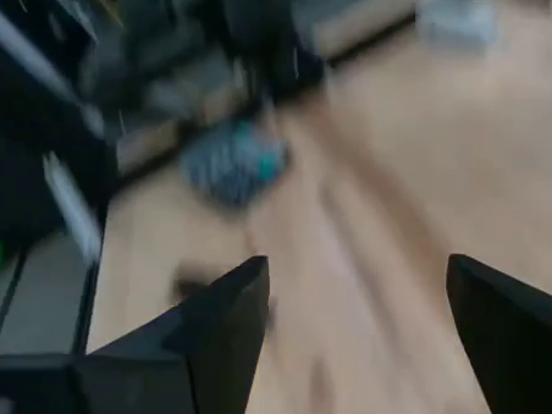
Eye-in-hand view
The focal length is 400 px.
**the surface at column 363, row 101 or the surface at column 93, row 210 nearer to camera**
The surface at column 363, row 101

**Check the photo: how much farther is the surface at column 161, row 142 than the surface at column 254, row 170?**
0.172 metres

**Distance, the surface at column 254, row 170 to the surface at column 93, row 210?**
0.293 metres

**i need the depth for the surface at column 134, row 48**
0.951 metres

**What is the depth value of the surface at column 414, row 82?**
0.496 metres

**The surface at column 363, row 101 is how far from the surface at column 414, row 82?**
0.071 metres

